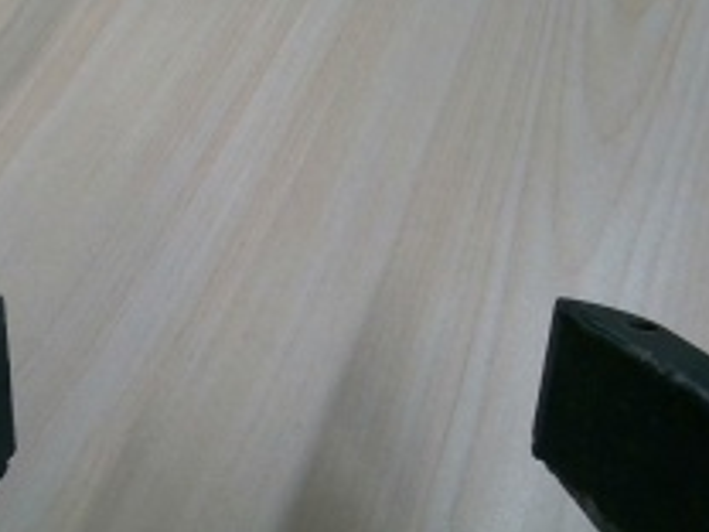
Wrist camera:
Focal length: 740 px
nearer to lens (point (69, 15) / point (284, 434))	point (284, 434)
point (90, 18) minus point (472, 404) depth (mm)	23
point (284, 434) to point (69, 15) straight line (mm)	114
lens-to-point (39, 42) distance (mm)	167
